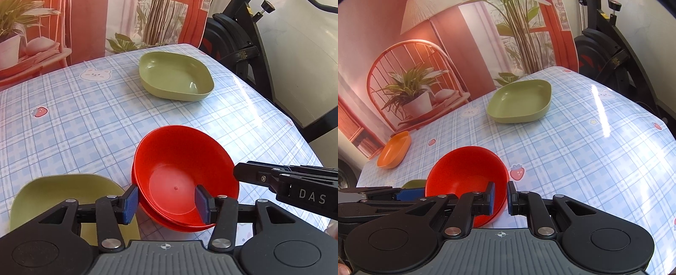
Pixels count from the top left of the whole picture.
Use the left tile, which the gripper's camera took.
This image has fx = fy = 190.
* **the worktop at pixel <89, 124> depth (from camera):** 0.252 m
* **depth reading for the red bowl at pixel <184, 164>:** 0.206 m
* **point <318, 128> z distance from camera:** 0.504 m
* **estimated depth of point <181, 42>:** 0.639 m
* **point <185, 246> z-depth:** 0.057 m
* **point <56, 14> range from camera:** 0.325 m
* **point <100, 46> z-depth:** 0.489 m
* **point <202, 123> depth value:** 0.300 m
